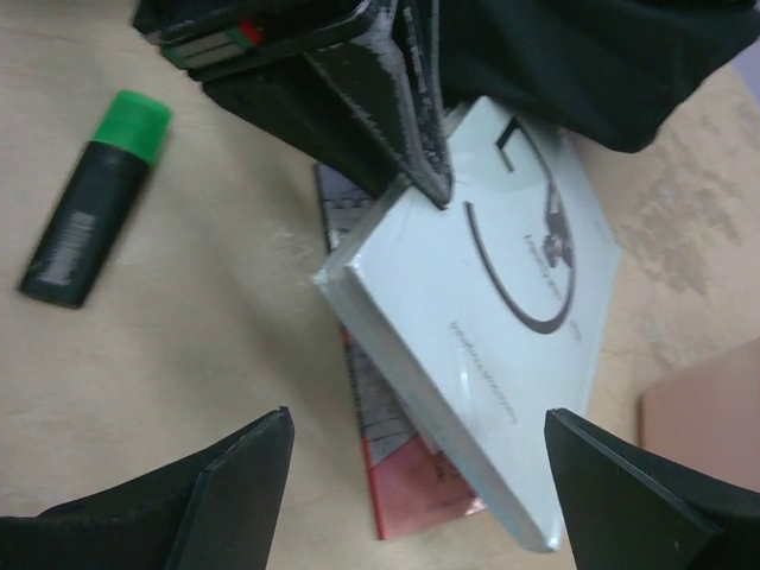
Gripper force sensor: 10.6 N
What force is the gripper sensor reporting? 10.6 N
left shift needed to align gripper with the white book at 473,344? nope
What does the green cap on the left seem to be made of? It seems to be made of plastic.
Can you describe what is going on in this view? A black gripper reaching in from the top is at the edge of a white book, which is tilted over another book with a partly red cover. A dark cylinder with a green cap lies to the left on a pale, marked surface. Two more black gripper fingers show at the bottom corners, and part of a pinkish object is at the right edge.
Robot self-check: advance 26 millimeters in gripper direction; still short of the white book at 473,344? yep
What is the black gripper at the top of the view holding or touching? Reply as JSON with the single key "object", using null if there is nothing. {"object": "white book"}
